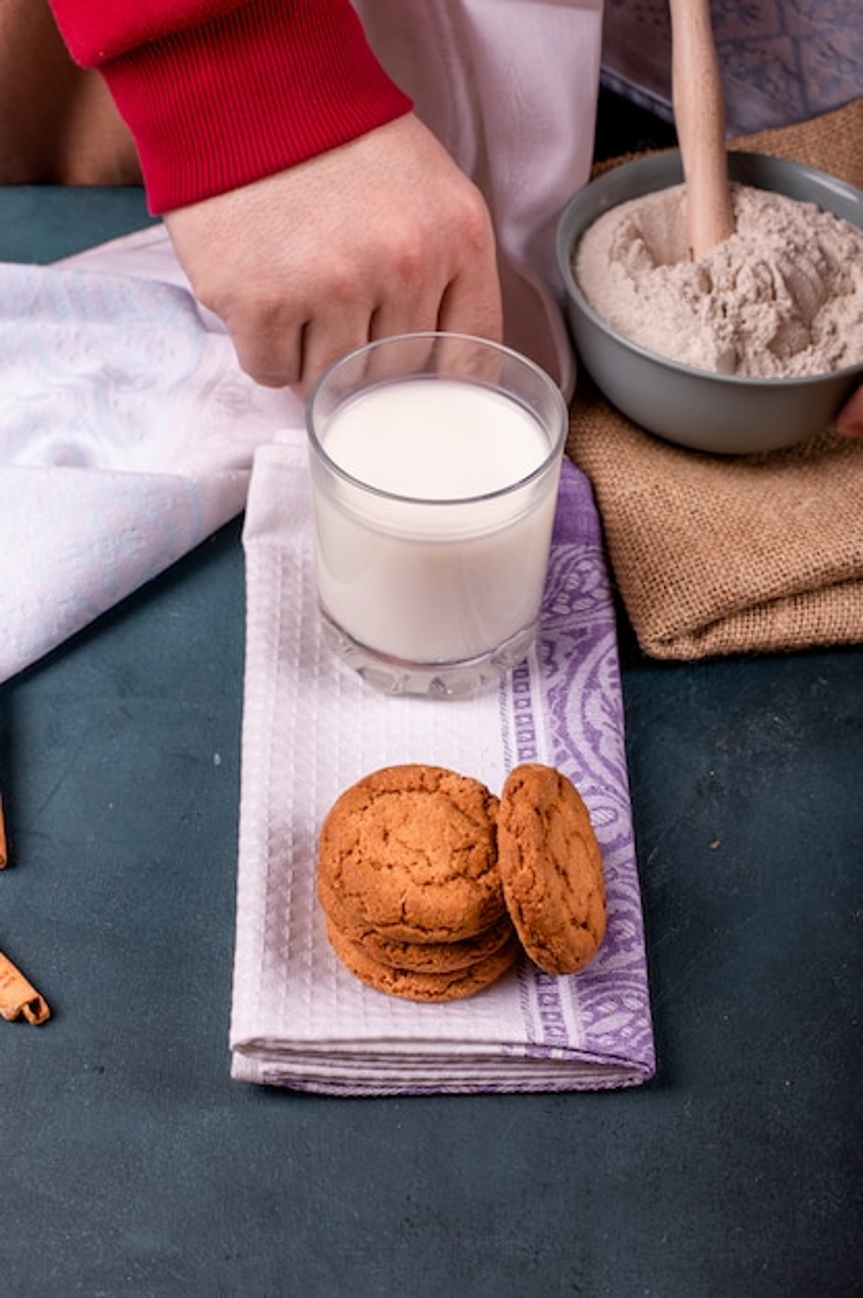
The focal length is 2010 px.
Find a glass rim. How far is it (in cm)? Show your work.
Position in the image: (440, 336)
Edge pixels: (305, 413), (567, 419)
Span in pixels = √((567 − 305)² + (419 − 413)²) = 262 px
True span ≈ 8.2 cm
Distance = focal length × true span / span in pixels = 2010 × 8.2 / 262 = 62.9 cm
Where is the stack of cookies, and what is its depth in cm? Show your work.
Position in the image: (459, 880)
Edge pixels: (318, 884), (602, 876)
Span in pixels = √((602 − 318)² + (884 − 876)²) = 284 px
True span ≈ 8.3 cm
Distance = focal length × true span / span in pixels = 2010 × 8.3 / 284 = 58.7 cm
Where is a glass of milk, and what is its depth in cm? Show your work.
Position in the image: (432, 509)
Edge pixels: (428, 691), (440, 334)
Span in pixels = √((440 − 428)² + (691 − 334)²) = 357 px
True span ≈ 11.5 cm
Distance = focal length × true span / span in pixels = 2010 × 11.5 / 357 = 64.7 cm
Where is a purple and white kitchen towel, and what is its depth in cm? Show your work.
Position in the image: (461, 737)
Edge pixels: (293, 432), (455, 1091)
Span in pixels = √((455 − 293)² + (1091 − 432)²) = 679 px
True span ≈ 21.4 cm
Distance = focal length × true span / span in pixels = 2010 × 21.4 / 679 = 63.3 cm
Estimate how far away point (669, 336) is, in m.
0.705
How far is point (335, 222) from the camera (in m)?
0.638
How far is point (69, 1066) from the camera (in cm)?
60.2
